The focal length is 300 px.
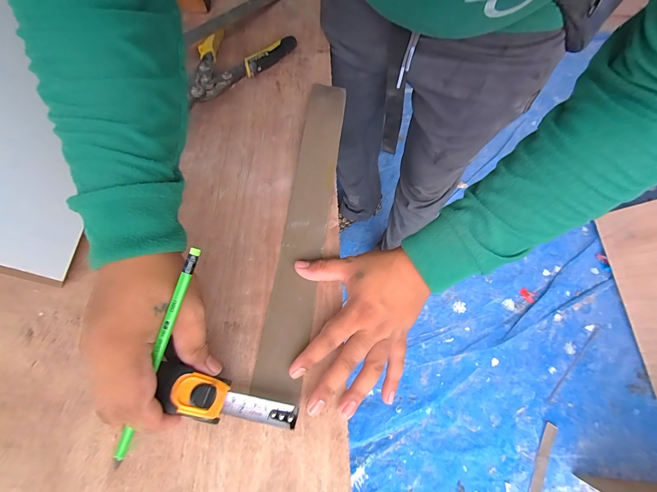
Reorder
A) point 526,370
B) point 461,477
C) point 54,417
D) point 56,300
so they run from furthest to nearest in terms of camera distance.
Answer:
point 526,370 → point 461,477 → point 56,300 → point 54,417

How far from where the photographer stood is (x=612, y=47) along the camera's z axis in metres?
0.245

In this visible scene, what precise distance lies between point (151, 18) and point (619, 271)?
1.429m

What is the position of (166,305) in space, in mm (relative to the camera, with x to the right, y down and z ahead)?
(-115, 42, 212)

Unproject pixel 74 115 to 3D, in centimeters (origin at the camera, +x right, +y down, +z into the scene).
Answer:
(-18.1, -9.3, 21.2)

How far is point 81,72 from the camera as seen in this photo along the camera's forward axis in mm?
209

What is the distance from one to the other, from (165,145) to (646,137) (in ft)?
1.199

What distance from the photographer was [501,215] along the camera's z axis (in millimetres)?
262

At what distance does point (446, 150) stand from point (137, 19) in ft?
1.587

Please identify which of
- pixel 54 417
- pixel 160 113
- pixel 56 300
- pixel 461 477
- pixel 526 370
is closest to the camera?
pixel 160 113

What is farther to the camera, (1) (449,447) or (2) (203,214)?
(1) (449,447)

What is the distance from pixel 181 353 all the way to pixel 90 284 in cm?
17.5

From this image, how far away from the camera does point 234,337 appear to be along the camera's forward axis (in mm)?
302

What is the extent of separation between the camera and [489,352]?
919mm

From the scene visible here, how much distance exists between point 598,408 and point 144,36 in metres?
1.285

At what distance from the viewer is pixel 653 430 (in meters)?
0.857

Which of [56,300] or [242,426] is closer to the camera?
[242,426]

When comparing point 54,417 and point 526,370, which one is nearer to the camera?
point 54,417

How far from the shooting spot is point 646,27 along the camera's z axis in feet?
0.657

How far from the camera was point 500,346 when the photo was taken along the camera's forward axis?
92.1cm

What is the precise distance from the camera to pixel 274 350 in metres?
0.294

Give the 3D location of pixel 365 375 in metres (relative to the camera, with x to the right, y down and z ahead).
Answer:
(0.035, 0.121, 0.278)

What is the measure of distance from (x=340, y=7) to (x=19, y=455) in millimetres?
654
